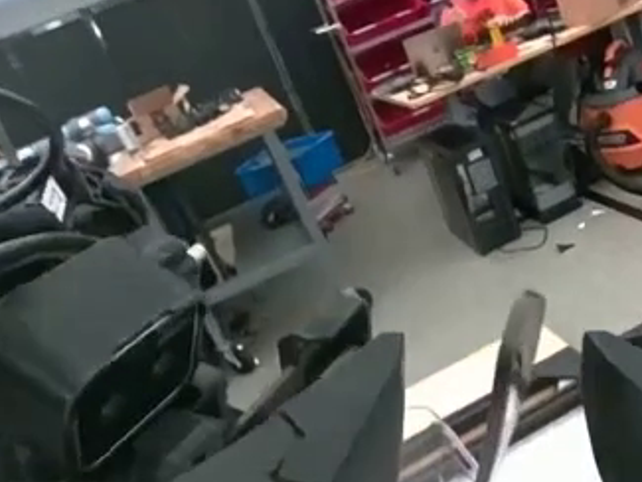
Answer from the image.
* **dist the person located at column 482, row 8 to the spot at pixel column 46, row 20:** 3.1 m
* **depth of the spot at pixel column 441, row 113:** 3.3 m
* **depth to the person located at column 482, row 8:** 3.1 m
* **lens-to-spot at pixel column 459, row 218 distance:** 3.1 m
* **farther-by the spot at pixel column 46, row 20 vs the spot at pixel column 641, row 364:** 4.6 m
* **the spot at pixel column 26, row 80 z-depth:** 4.6 m
